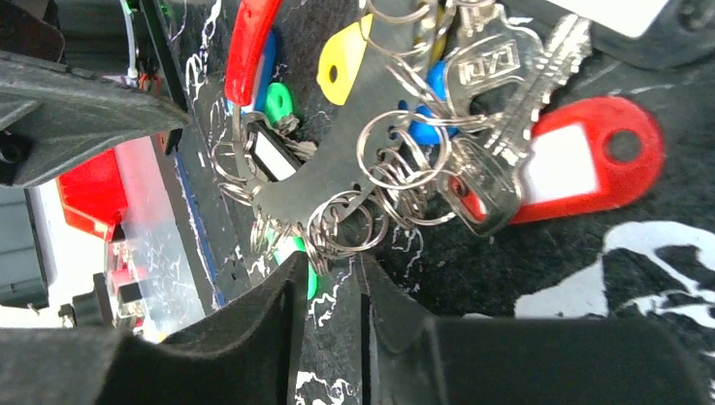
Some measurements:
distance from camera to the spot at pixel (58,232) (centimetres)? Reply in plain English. The camera sees the spot at pixel (58,232) at a depth of 183.4cm.
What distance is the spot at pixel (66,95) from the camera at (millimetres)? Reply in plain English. From the lens, the spot at pixel (66,95) is about 99mm away.
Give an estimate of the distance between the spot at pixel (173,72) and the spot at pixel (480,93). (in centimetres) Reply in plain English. Taking depth into account, the spot at pixel (173,72) and the spot at pixel (480,93) are 27.7cm apart.
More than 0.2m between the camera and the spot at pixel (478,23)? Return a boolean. False
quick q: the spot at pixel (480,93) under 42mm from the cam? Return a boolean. False
